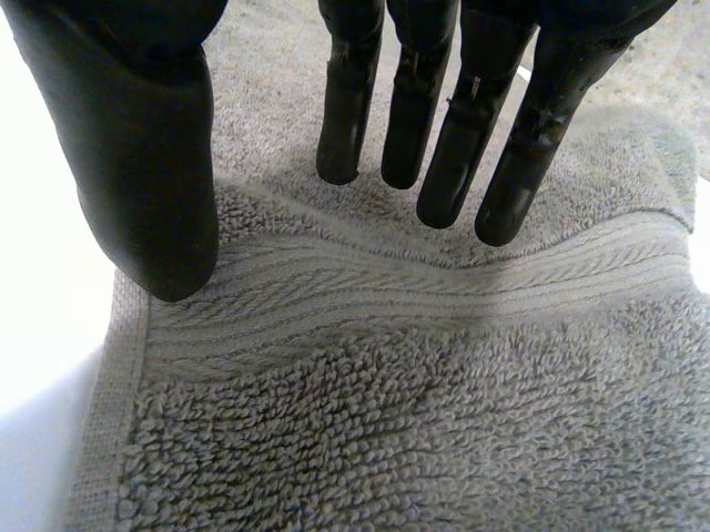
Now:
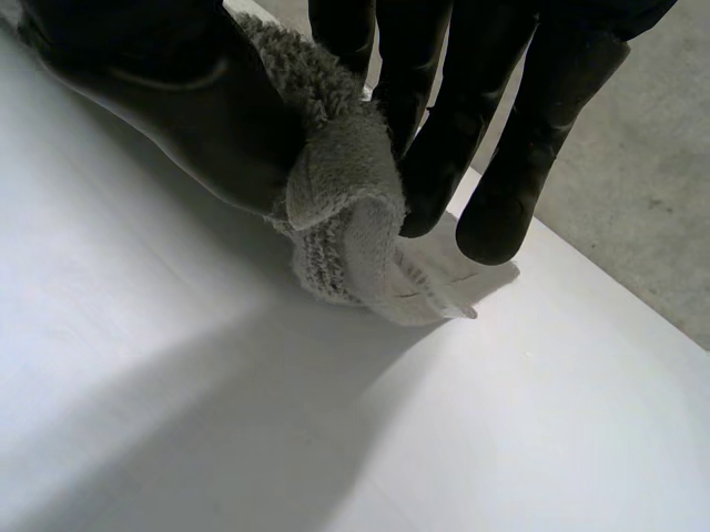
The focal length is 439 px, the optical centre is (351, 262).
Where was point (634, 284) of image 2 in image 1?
out of view
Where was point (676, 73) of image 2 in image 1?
out of view
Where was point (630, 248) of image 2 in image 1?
out of view
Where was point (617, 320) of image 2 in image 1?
out of view
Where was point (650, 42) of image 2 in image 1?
out of view
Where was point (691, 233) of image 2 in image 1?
out of view
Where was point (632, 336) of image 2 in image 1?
out of view
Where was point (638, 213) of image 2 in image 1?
out of view
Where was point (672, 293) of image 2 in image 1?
out of view
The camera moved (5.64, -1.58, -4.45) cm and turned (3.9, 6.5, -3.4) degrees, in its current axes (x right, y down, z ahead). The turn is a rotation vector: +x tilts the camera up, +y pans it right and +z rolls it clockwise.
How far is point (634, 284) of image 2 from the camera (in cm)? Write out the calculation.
In image 1: out of view, so can't triangulate
Depth ≈ 59.2 cm
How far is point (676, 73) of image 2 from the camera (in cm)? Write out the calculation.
In image 1: out of view, so can't triangulate
Depth ≈ 50.9 cm
